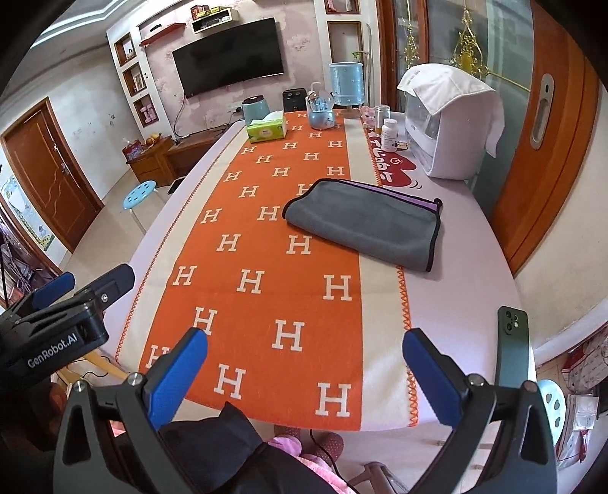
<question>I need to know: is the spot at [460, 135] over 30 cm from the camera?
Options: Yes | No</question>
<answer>Yes</answer>
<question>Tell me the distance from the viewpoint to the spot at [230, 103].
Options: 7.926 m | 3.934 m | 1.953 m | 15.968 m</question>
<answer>1.953 m</answer>
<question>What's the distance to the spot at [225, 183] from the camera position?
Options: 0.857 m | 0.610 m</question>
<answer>0.610 m</answer>
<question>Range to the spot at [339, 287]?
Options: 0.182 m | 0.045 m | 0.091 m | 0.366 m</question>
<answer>0.366 m</answer>
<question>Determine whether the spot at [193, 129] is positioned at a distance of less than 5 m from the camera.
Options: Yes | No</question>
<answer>Yes</answer>
